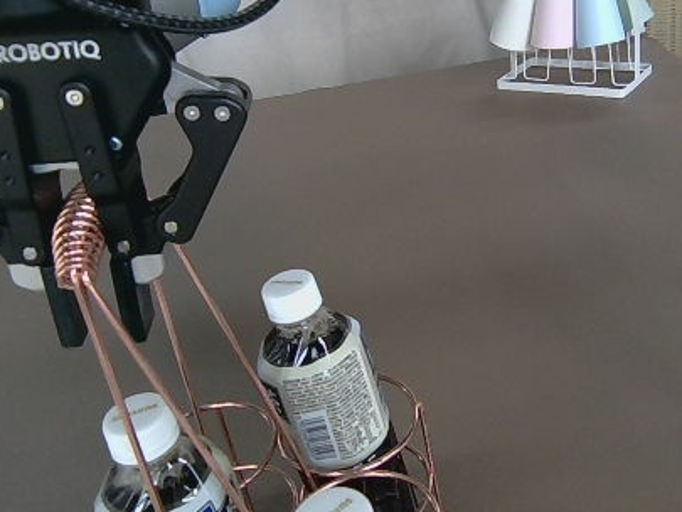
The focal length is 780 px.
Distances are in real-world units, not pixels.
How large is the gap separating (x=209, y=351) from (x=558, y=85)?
78.5cm

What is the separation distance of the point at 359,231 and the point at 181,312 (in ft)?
0.759

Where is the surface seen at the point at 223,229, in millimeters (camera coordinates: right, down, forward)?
(-151, -34, 1020)

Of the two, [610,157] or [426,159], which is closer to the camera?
[610,157]

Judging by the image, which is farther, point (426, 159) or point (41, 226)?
point (426, 159)

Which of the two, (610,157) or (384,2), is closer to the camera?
(610,157)

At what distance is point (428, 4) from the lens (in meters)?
1.987

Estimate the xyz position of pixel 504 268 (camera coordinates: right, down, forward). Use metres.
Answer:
(0.172, 0.013, 0.813)

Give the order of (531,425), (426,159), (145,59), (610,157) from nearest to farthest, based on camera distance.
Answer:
1. (145,59)
2. (531,425)
3. (610,157)
4. (426,159)

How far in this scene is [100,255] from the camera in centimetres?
29.0

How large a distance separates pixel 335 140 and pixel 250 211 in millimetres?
246

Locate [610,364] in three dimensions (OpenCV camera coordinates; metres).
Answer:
(0.228, 0.092, 0.648)

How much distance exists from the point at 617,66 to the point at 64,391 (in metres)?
0.987

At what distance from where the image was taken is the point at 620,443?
0.570 metres

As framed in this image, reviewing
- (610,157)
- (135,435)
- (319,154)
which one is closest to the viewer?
(135,435)

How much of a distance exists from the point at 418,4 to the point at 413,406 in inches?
61.19

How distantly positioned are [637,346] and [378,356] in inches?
9.10

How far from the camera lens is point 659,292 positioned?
72.4 cm

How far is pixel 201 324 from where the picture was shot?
828 mm

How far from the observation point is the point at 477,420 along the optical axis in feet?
2.041

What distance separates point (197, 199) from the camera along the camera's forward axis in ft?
0.910

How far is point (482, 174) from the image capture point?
1.022 metres

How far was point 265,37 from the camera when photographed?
2.033m
